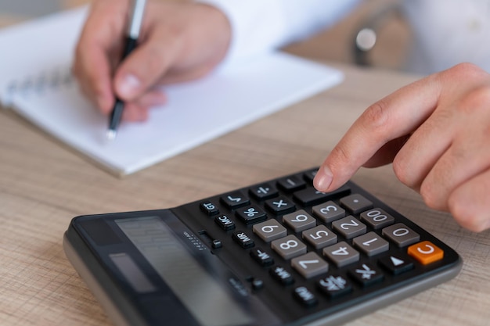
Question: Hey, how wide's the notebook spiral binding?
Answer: 14 millimetres

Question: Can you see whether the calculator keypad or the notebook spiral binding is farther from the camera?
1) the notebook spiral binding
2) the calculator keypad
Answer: 1

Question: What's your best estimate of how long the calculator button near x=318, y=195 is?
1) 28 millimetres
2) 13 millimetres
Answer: 1

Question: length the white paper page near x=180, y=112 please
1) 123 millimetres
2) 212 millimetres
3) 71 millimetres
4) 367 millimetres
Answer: 2

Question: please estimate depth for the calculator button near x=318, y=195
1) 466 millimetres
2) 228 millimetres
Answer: 1

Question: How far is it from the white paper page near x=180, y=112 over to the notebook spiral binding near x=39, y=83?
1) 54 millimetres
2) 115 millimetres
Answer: 2

